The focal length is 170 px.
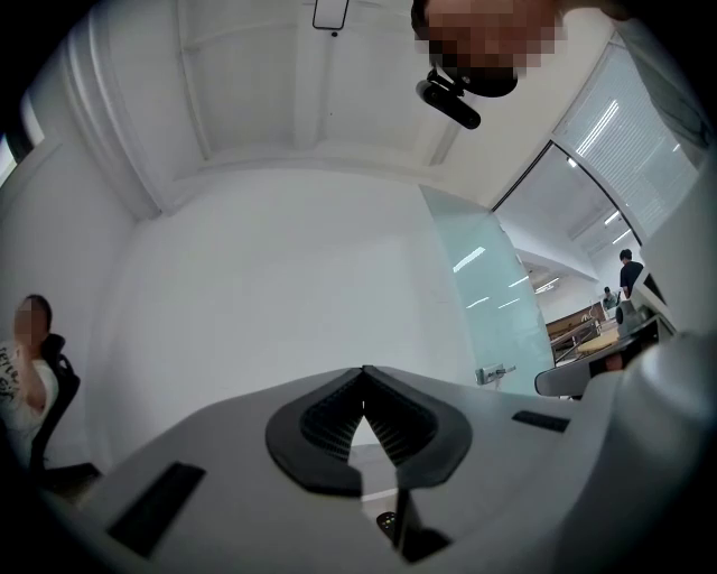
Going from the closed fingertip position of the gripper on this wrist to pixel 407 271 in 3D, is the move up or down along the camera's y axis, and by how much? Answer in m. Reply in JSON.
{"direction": "up", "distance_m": 0.131}

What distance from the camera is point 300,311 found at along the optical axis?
72.5 cm

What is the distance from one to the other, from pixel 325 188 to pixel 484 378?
57.59 inches

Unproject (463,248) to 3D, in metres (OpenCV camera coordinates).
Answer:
(0.694, -0.253, 1.023)

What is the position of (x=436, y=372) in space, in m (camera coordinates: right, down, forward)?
(0.360, 0.412, 0.710)

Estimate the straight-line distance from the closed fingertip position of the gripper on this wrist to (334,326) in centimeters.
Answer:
63.8

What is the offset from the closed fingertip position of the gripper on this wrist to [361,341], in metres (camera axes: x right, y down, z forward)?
(-0.003, 0.190, 0.608)

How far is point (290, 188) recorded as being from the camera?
3.466ft

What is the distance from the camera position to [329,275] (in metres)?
0.824

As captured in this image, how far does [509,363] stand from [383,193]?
4.680ft

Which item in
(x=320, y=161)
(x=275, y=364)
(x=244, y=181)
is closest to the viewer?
(x=275, y=364)

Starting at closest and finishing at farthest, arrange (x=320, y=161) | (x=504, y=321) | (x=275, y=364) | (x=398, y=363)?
(x=275, y=364)
(x=398, y=363)
(x=504, y=321)
(x=320, y=161)

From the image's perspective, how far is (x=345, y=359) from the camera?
0.674 m

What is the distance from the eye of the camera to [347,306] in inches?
30.45

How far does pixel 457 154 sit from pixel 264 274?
2.635m

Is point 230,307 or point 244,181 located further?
point 244,181

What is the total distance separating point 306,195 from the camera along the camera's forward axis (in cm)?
104.7

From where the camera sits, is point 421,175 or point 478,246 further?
point 421,175

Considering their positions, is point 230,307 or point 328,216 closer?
point 230,307

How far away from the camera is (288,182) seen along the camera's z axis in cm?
108.7

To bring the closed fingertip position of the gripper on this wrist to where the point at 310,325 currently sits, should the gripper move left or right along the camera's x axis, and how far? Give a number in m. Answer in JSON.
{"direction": "left", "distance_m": 0.221}

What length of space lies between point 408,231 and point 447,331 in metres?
0.661

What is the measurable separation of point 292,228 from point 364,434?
1.078 m

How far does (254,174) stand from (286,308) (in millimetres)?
1182

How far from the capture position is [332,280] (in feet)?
2.674

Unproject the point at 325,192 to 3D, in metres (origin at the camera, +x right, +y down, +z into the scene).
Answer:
(-0.244, -0.662, 1.094)

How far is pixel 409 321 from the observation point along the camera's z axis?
2.619 feet
